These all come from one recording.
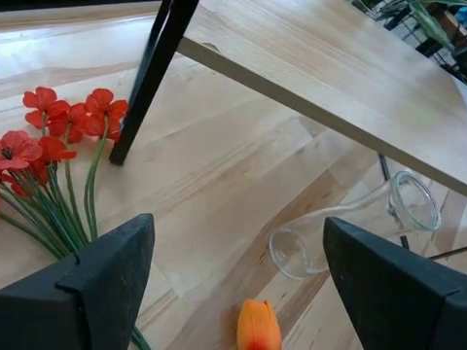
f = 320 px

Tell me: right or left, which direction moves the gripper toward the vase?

right

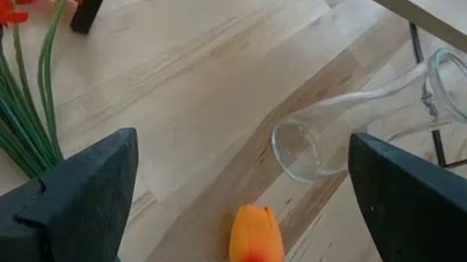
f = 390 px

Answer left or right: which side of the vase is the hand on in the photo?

left

